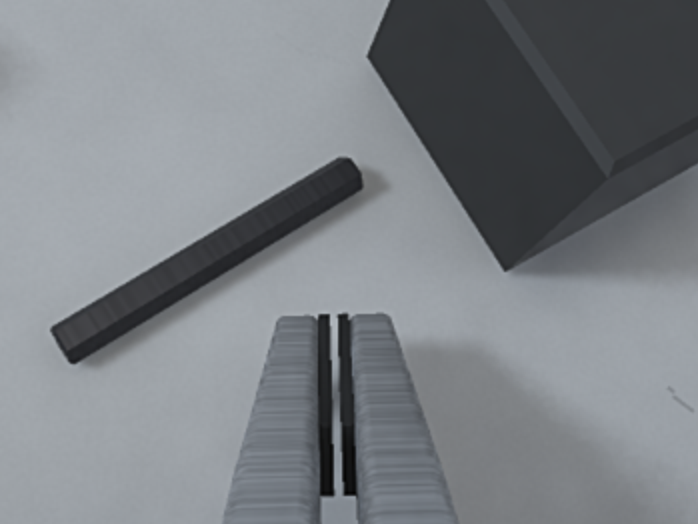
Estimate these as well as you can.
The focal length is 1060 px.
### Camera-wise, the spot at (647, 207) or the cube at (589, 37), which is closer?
the cube at (589, 37)

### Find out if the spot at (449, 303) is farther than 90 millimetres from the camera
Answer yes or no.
yes

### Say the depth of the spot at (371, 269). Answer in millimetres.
168 millimetres

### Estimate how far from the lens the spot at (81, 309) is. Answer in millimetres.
157 millimetres

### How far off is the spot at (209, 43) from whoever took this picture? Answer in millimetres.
174 millimetres

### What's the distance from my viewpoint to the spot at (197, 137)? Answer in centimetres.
16.9 centimetres

